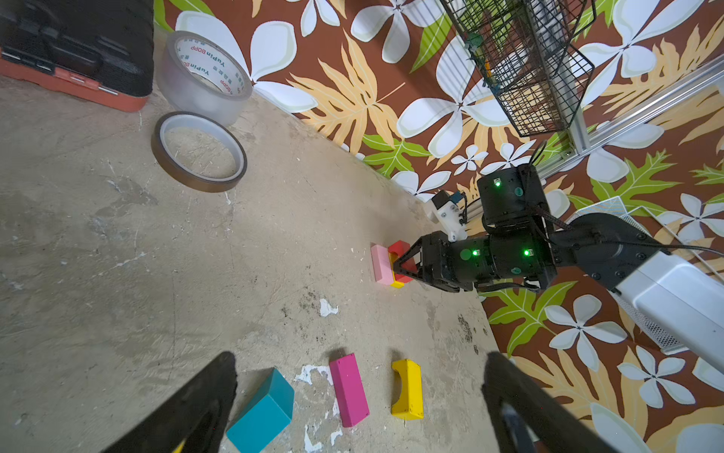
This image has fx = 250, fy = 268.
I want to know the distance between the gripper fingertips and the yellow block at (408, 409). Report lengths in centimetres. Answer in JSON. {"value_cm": 26.6}
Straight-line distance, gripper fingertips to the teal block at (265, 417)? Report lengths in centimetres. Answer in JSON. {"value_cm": 16.1}
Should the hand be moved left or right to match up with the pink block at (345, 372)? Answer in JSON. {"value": "left"}
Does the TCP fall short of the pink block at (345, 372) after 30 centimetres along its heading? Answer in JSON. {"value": false}
